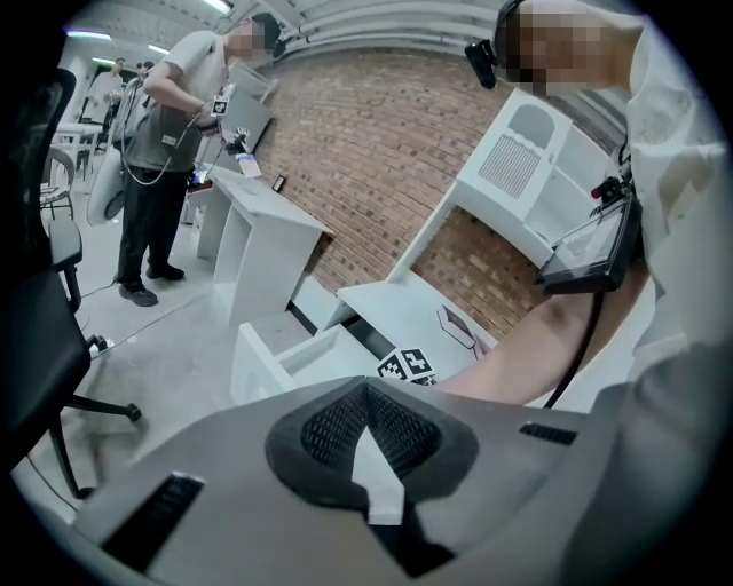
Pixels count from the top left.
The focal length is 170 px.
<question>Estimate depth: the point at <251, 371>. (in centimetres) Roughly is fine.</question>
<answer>Its depth is about 21 centimetres.</answer>
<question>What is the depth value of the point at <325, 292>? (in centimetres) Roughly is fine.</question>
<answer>The point at <325, 292> sits about 123 centimetres away.</answer>
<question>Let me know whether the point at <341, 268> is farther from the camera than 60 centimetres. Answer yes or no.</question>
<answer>yes</answer>
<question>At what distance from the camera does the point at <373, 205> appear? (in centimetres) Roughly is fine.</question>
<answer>Roughly 102 centimetres from the viewpoint.</answer>
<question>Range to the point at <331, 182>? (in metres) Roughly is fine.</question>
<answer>I'd say 1.12 metres.</answer>
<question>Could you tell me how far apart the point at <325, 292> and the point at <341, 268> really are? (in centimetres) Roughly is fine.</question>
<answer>The distance is about 21 centimetres.</answer>
